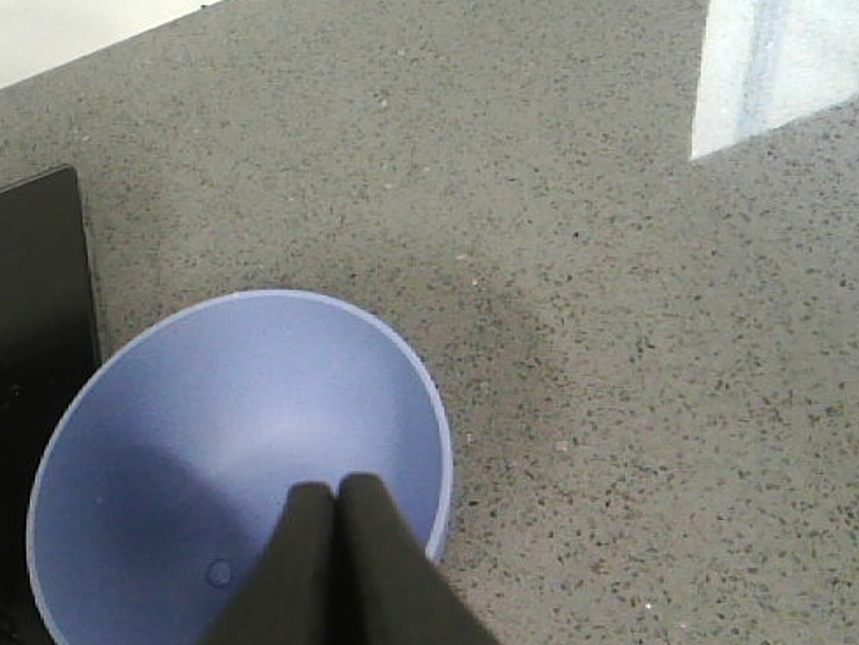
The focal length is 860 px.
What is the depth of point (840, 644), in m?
0.284
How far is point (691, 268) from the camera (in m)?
0.375
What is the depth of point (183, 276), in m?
0.447
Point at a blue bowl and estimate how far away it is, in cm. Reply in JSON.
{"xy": [252, 396], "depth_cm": 36.8}
